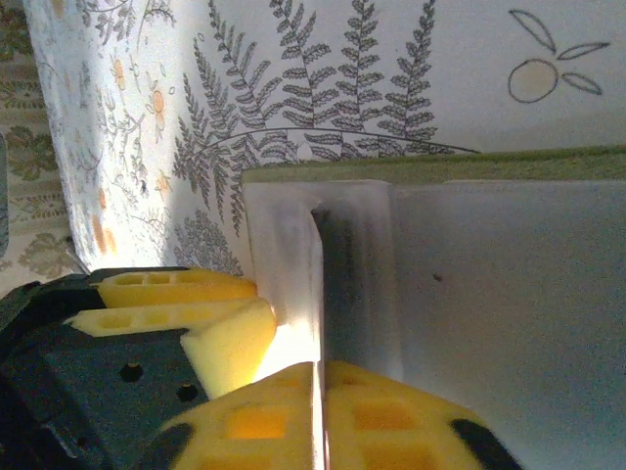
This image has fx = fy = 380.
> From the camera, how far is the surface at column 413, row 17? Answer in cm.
8.6 cm
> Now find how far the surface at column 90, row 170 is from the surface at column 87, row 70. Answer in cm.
9.2 cm
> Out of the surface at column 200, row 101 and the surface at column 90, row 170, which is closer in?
the surface at column 200, row 101
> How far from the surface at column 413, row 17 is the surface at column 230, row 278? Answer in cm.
11.9 cm
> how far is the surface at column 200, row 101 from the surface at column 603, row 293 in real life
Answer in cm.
15.7 cm
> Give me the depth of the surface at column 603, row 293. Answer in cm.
6.9 cm
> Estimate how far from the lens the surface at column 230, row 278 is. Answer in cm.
16.4 cm
